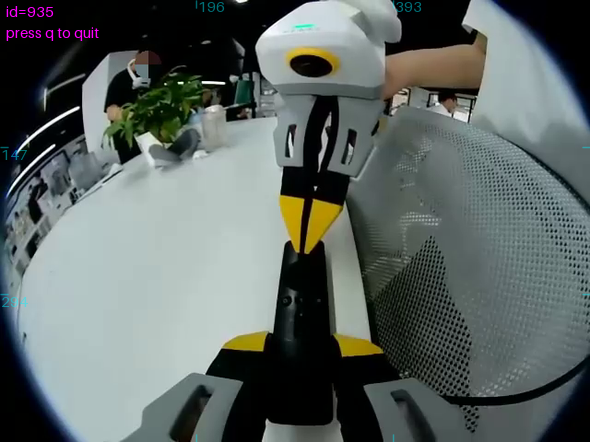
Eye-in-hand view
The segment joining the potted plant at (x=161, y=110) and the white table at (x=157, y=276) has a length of 52 centimetres.
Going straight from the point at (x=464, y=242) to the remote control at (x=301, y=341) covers 14 centimetres.
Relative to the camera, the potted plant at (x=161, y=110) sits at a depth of 36 centimetres.
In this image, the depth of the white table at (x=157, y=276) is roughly 16 centimetres.
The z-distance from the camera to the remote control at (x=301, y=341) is 10 centimetres.
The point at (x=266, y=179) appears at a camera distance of 33 centimetres.
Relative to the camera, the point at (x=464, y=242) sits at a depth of 12 centimetres.
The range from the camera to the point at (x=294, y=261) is 16 centimetres.
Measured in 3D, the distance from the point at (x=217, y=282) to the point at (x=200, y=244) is 6 centimetres.
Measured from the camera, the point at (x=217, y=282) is 16 centimetres away.
